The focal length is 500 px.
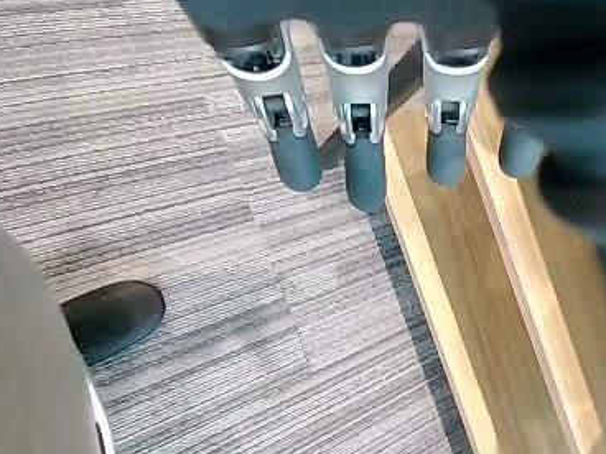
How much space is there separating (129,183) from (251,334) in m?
0.202

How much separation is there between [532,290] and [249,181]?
34.7 centimetres

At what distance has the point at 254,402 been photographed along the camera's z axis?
1.821 feet

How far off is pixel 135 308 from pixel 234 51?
43.9cm

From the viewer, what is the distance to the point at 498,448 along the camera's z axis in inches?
20.75

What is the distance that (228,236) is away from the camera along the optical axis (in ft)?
1.895

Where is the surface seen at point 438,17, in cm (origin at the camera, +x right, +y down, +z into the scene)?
(2.2, -3.3, 7.8)

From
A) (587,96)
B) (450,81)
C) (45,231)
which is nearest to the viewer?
(587,96)

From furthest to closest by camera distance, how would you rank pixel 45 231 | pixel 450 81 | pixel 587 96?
pixel 45 231, pixel 450 81, pixel 587 96

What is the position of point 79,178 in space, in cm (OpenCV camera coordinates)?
(-21.4, -4.6, 54.5)

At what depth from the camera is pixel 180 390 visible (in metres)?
0.537

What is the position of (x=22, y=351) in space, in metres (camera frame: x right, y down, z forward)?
(-0.081, 0.037, 0.162)

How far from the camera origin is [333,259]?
609mm

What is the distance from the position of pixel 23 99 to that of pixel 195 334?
278 millimetres

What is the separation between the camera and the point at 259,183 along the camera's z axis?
1.960ft

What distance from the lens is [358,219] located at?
62.8cm

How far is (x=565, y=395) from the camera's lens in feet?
1.187

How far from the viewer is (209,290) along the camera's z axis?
1.843 feet

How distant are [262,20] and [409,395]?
1.952 ft

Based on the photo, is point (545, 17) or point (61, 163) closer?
point (545, 17)

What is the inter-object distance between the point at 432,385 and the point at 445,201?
0.814ft

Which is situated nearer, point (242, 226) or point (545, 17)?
point (545, 17)
